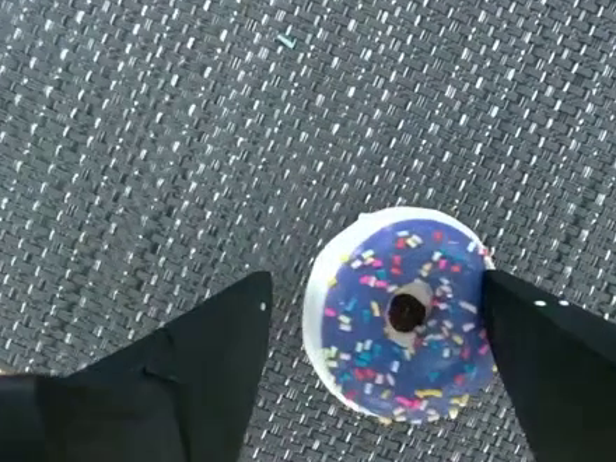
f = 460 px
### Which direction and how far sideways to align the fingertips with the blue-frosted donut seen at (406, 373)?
Seen from the wrist camera, the blue-frosted donut is offset from the fingertips by 0.5cm right.

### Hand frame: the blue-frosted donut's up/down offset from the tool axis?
The up/down move of the end effector in its own frame that lines it up with the blue-frosted donut is 1.1cm down.

